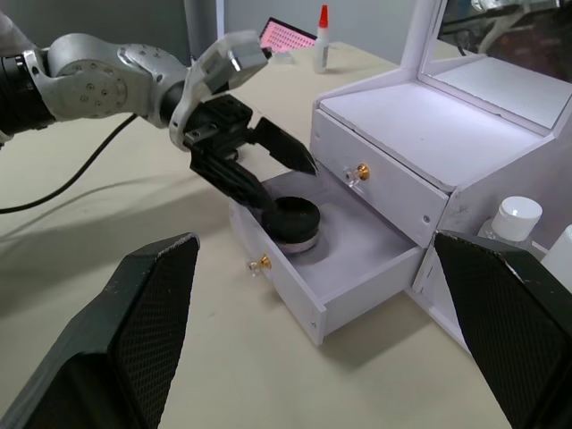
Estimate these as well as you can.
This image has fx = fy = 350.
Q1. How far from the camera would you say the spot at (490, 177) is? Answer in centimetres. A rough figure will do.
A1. It's about 23 cm away.

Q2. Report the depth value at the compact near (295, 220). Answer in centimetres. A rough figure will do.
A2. Close to 31 cm.

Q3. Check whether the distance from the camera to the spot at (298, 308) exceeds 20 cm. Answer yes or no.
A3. Yes.

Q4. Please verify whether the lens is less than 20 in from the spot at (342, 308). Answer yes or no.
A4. Yes.

